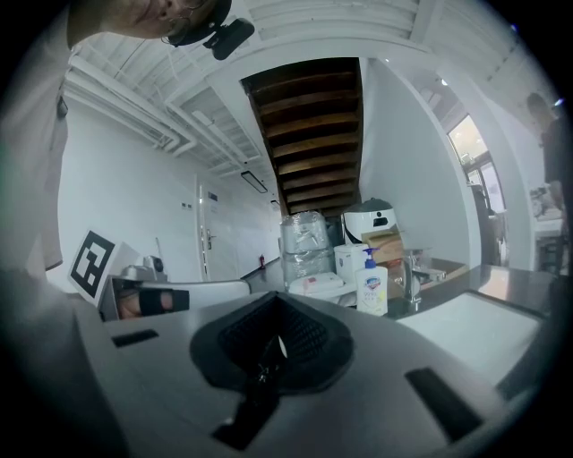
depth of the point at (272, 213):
515 cm
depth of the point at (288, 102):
119 cm
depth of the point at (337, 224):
178 cm
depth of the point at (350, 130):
145 cm
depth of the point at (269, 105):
123 cm
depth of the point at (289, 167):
182 cm
